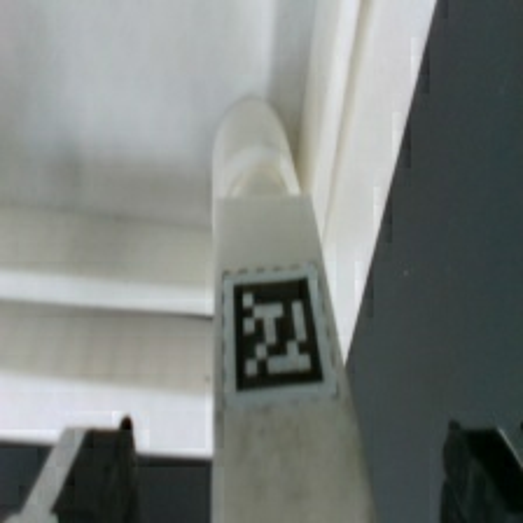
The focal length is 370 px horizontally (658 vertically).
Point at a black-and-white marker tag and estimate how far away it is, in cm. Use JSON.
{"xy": [279, 346], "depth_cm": 9.1}
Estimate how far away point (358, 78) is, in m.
0.12
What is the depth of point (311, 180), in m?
0.14
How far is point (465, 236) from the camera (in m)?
0.19
